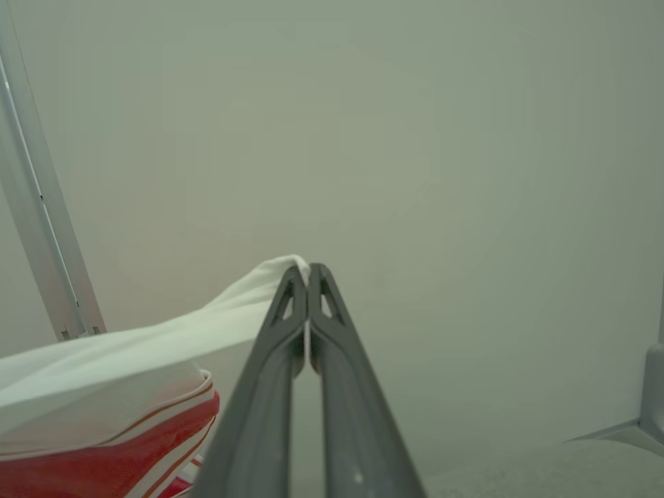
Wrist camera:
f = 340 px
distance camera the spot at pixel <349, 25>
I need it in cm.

The spot at pixel <349, 25> sits about 45.9cm away.

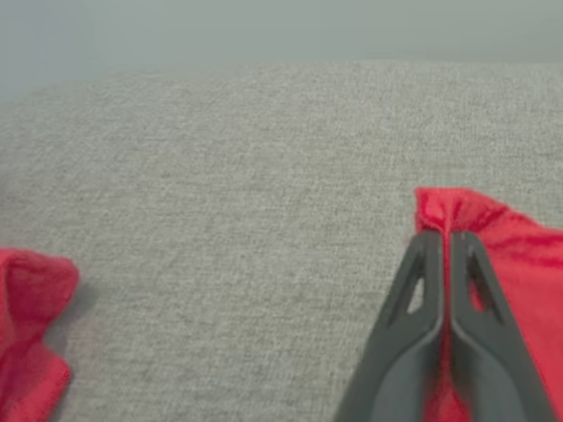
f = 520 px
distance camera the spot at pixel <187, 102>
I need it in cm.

The spot at pixel <187, 102> sits about 25.0cm away.

